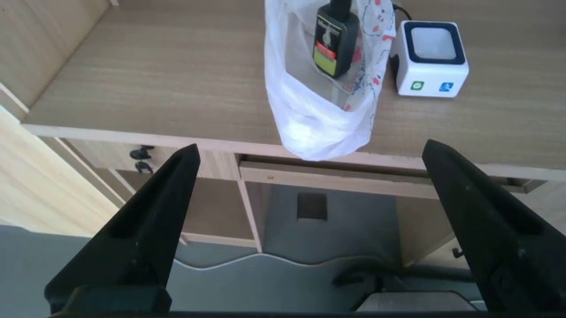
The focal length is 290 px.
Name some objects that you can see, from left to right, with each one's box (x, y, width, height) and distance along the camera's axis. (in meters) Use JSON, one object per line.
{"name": "white plastic bag", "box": [264, 0, 131, 161], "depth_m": 0.328}
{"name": "black bottle", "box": [313, 0, 46, 79], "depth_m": 0.421}
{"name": "white scanner box", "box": [390, 21, 79, 76], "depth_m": 0.435}

